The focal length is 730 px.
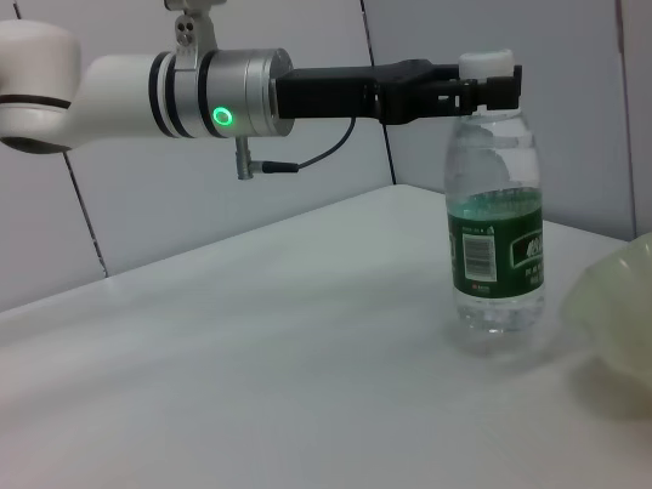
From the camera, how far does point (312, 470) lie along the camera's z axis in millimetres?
438

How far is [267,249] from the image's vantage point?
33.57 inches

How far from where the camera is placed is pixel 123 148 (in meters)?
0.860

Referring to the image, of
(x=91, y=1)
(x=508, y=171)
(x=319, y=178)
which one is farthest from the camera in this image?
(x=319, y=178)

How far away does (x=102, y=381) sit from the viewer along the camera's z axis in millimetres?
611

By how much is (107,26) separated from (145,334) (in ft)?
1.181

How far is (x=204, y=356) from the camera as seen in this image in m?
0.617

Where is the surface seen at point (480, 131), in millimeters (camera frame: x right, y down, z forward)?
(94, -69, 451)

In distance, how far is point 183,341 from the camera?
0.653 meters

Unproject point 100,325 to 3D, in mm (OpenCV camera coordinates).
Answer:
(-224, 81, 733)

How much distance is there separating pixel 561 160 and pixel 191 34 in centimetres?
39.7

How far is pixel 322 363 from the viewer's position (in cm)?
56.1

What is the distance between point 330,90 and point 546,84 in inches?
12.35

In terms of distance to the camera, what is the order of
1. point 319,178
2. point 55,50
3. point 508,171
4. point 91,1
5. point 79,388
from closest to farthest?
1. point 508,171
2. point 55,50
3. point 79,388
4. point 91,1
5. point 319,178

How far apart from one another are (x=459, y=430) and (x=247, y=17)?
23.86 inches

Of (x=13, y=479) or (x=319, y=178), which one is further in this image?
(x=319, y=178)

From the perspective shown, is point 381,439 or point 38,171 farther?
point 38,171

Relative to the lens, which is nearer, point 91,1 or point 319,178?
point 91,1

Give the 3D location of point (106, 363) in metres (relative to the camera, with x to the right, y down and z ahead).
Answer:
(-0.192, 0.104, 0.644)

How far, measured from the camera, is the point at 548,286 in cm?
60.6

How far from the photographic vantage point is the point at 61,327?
2.463 feet

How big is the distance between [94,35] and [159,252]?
10.24 inches

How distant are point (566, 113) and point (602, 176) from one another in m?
0.069
